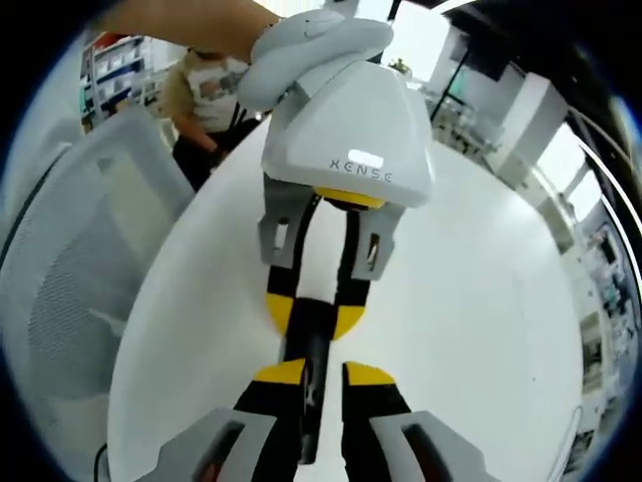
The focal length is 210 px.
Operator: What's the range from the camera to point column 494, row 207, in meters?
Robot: 0.414 m from the camera.
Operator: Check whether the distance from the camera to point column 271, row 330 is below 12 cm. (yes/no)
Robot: No
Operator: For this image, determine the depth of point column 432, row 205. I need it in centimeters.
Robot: Close to 33.3 cm.
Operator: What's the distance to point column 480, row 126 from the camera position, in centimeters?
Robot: About 166.7 cm.
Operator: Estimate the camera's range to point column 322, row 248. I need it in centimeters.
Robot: Looks like 23.9 cm.
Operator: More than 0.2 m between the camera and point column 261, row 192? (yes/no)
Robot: Yes
